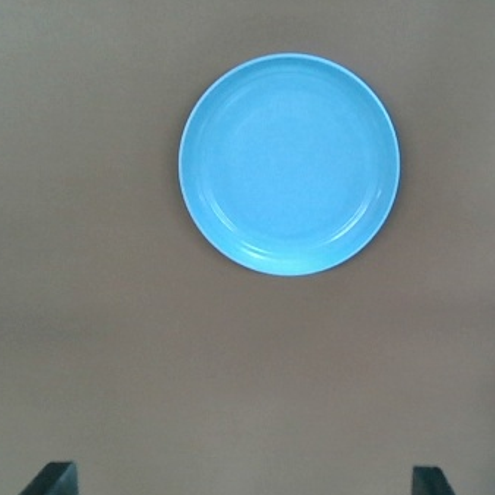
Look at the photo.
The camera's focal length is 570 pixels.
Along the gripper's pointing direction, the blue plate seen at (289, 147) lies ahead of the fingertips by 0.374 m.
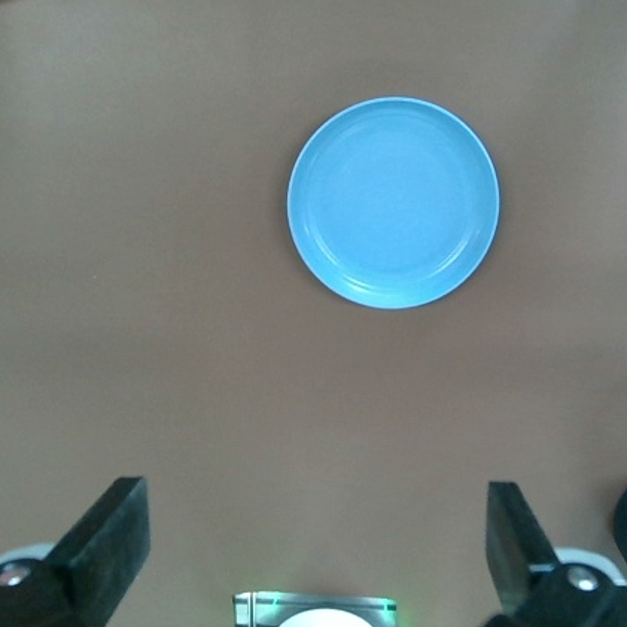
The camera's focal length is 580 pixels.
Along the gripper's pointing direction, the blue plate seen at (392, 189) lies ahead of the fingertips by 0.405 m.
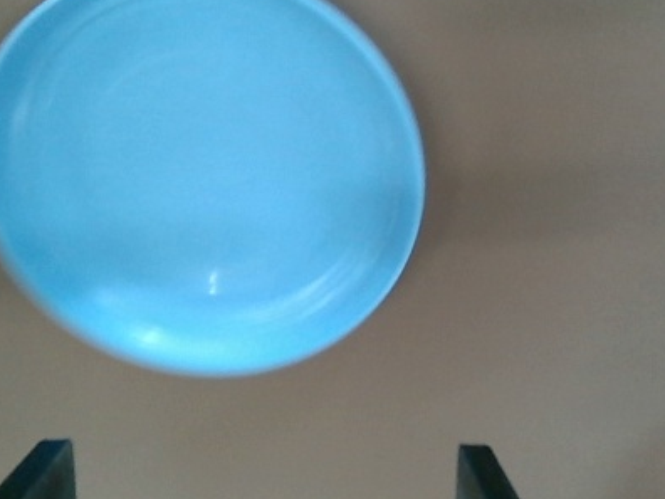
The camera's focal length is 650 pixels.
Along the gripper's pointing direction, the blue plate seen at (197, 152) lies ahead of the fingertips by 0.145 m.
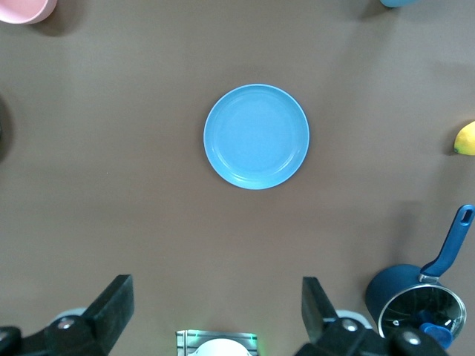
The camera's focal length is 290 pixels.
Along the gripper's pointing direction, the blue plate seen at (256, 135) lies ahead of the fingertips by 0.406 m.
